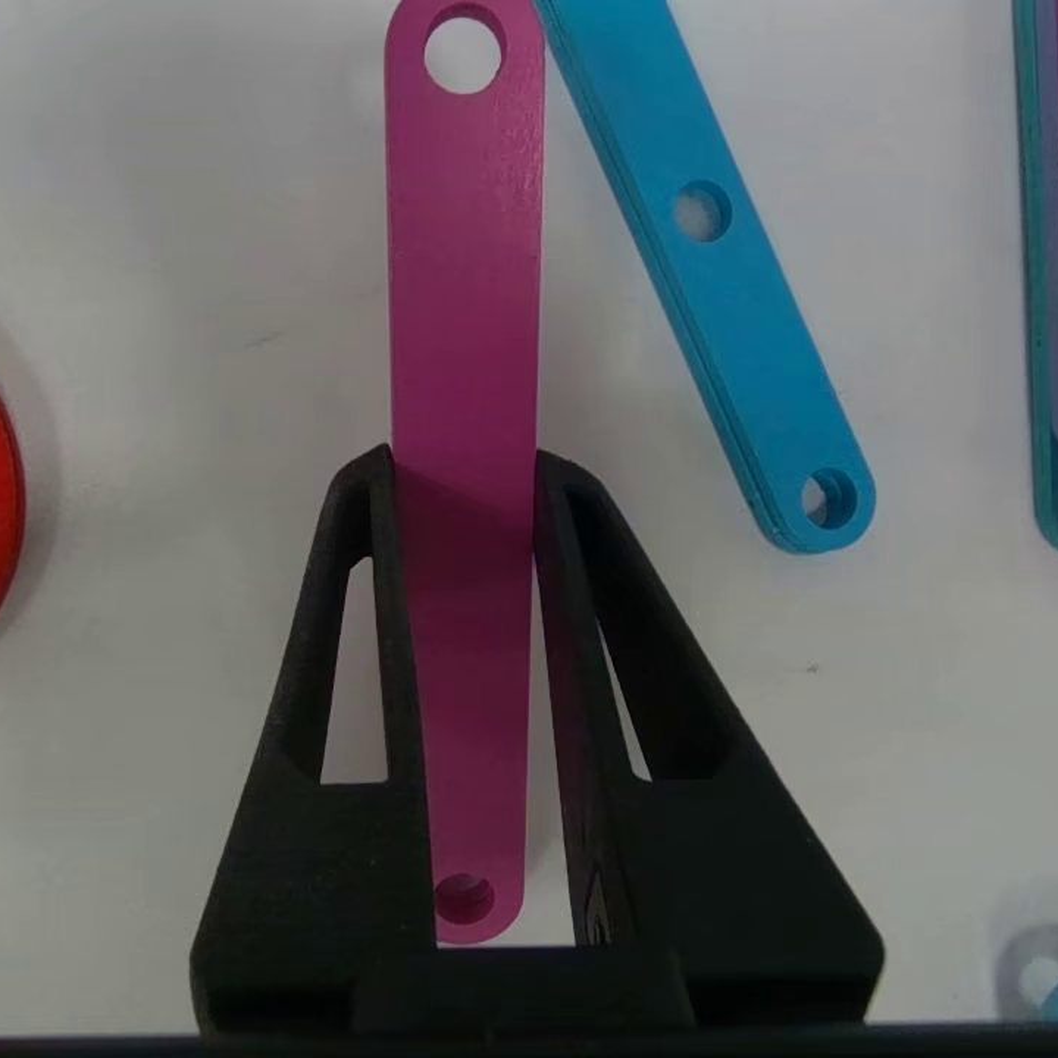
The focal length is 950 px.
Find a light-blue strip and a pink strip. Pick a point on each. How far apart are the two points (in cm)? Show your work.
Light-blue strip: pixel (716, 296), depth ≈ 15.0 cm
Pink strip: pixel (468, 296), depth ≈ 11.1 cm
Difference across the image ≈ 4.3 cm
Depth difference = 15.0 - 11.1 = 3.9 cm
Total distance = √(difference across the image² + depth difference²) = √(4.3² + 3.9²) = 5.8 cm
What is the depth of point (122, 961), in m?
0.138
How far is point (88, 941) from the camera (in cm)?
13.7
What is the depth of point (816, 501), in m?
0.161
